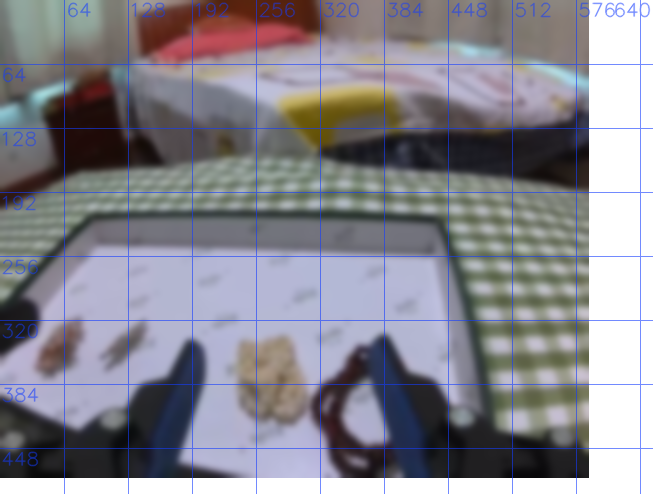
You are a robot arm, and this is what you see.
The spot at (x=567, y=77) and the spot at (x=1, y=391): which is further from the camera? the spot at (x=567, y=77)
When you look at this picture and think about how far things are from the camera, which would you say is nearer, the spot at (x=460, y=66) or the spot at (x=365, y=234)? the spot at (x=365, y=234)
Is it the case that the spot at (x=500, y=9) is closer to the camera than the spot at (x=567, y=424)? nope
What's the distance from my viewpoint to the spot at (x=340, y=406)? 17.7 cm
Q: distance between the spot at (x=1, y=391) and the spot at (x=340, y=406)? 24.3 cm
